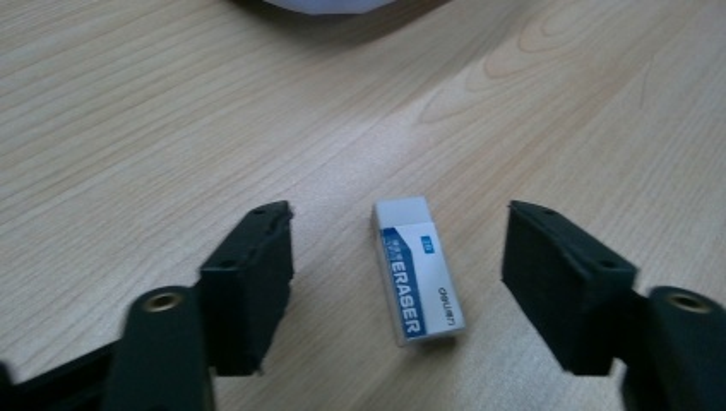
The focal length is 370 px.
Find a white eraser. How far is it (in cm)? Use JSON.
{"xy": [425, 305], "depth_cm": 10.2}
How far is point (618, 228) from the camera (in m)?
0.137
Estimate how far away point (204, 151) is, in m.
0.133
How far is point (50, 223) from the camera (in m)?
0.114
